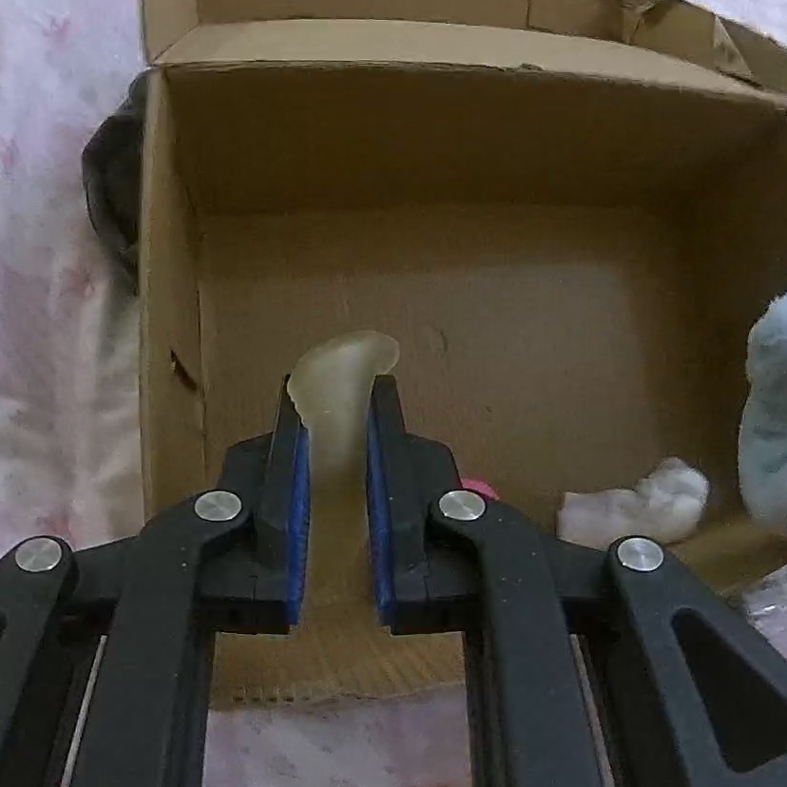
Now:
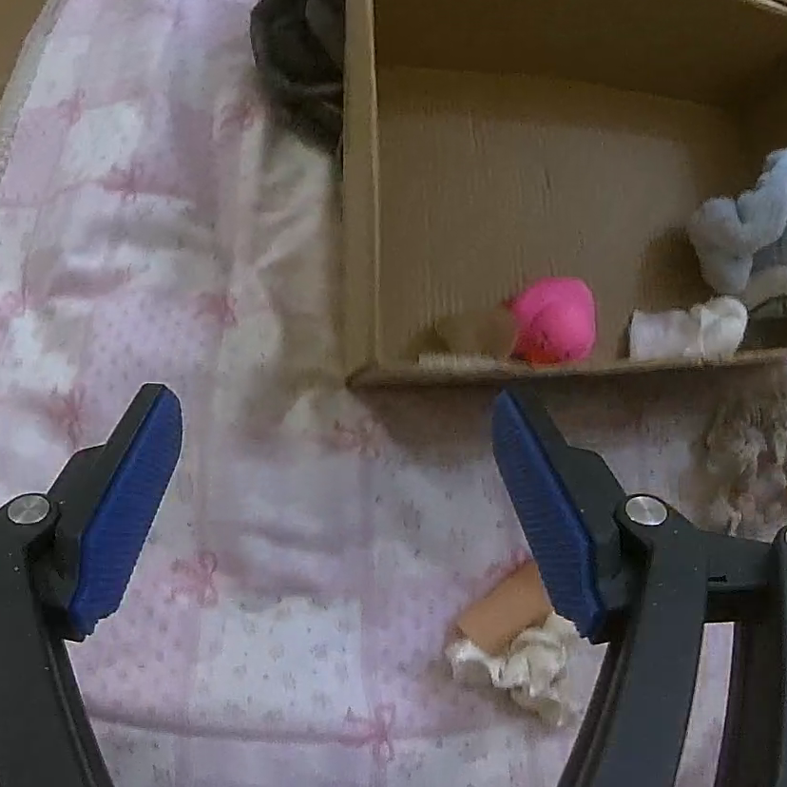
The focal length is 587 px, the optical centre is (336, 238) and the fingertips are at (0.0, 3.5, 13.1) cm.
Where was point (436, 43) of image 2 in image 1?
[289, 184]
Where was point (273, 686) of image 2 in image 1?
out of view
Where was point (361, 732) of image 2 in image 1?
out of view
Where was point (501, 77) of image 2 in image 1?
[380, 214]
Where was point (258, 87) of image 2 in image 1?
[99, 244]
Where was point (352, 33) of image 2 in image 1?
[146, 205]
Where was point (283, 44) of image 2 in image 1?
[119, 194]
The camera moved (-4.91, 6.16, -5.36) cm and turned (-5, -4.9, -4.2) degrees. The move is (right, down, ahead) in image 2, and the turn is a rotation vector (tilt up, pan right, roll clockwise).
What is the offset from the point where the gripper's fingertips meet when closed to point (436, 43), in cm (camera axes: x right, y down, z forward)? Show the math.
Match in image 1: (289, 184)
Lens distortion: too large to triangulate
Depth ≈ 29.9 cm
Right of the camera ≈ 5.4 cm
Down from the camera ≈ -10.5 cm
Offset = (right, down, depth) − fingertips = (5.4, -10.5, 29.9) − (0.0, 3.5, 13.1) = (5.4, -14.0, 16.8) cm
Would the fingertips close on that exact spot? no
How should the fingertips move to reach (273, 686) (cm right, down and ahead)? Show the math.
Match in image 1: out of view, so can't triangulate
Depth ≈ 16.7 cm
Right of the camera ≈ -2.3 cm
Down from the camera ≈ 16.3 cm
Offset = (right, down, depth) − fingertips = (-2.3, 16.3, 16.7) − (0.0, 3.5, 13.1) = (-2.3, 12.8, 3.6) cm
Would the fingertips close on that exact spot? no
